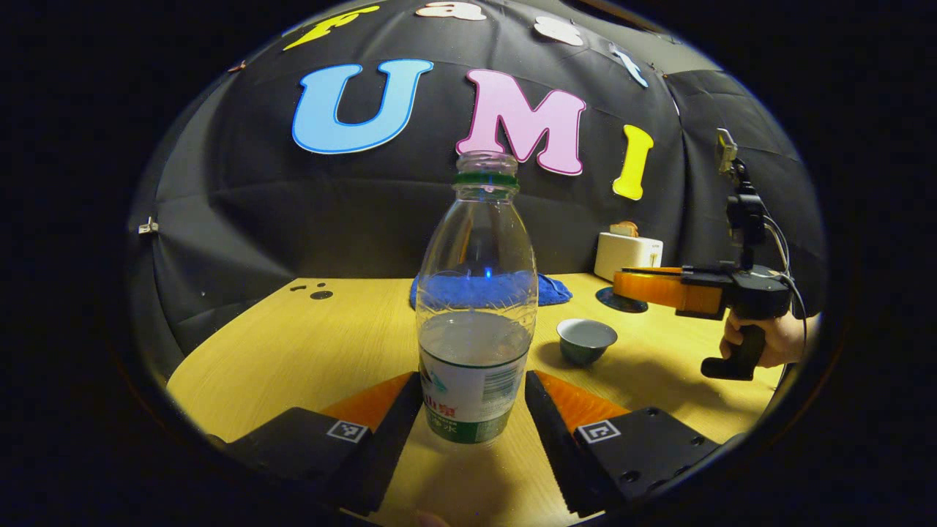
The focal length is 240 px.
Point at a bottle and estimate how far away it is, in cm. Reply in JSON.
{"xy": [476, 282], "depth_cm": 10.0}
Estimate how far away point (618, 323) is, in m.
0.392
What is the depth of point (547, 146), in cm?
51.0
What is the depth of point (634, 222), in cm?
68.3
